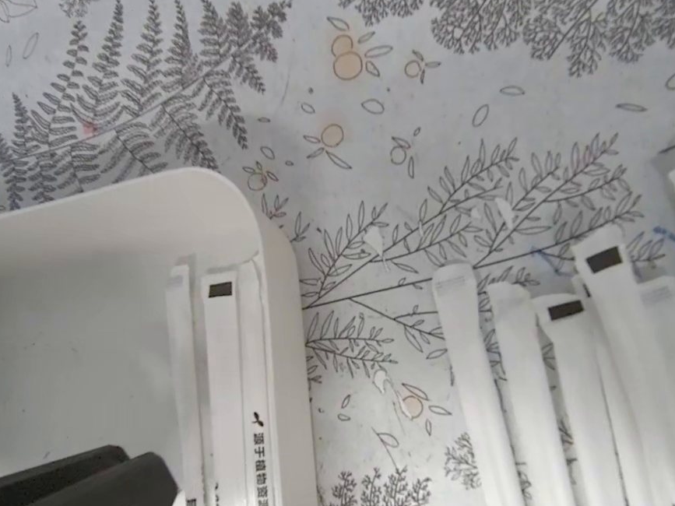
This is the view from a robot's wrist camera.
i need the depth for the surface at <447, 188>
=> 182 millimetres.
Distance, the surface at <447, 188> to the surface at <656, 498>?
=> 110 millimetres.
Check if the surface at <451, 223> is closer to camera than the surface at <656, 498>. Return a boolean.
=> False
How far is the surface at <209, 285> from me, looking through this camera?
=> 201 millimetres.
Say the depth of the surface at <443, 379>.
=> 173 millimetres.
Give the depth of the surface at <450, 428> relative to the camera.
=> 171 millimetres.
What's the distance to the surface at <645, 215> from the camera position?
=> 160 millimetres.
